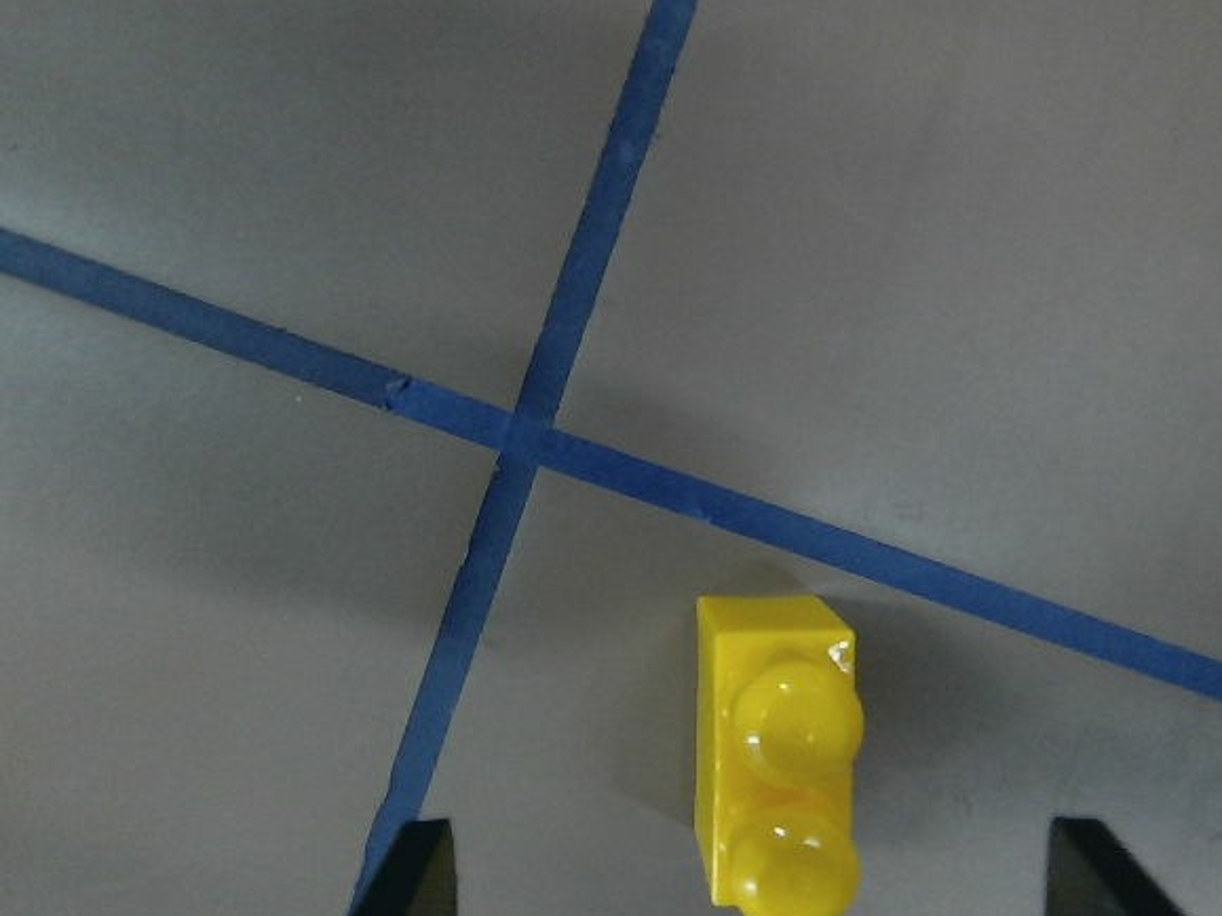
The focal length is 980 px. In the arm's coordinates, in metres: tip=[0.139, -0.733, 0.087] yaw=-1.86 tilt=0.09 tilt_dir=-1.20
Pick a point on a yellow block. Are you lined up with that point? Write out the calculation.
Yellow block: pixel (781, 712)
Going straight down, the gripper lands at: (727, 751)
Error right in the picture: about 0.010 m
Error up in the picture: about 0.010 m
Picture right, in the arm's axes = (cos(yaw), sin(yaw)) = (cos(-1.86), sin(-1.86)) = (-0.285, -0.958)
Picture up, in the arm's axes = (-sin(yaw), cos(yaw)) = (0.958, -0.285)
Move = error right * picture right + error up * picture up = 0.010 * (-0.285, -0.958) + 0.010 * (0.958, -0.285) = (0.007, -0.012) m
New position = tip + move = (0.139, -0.733) + (0.007, -0.012) = (0.146, -0.745) m
Length of the move = sqrt(0.007^2 + (-0.012)^2) = 0.014 m
Lined up (within 0.02 m)? 0.014 < 0.02, so yes
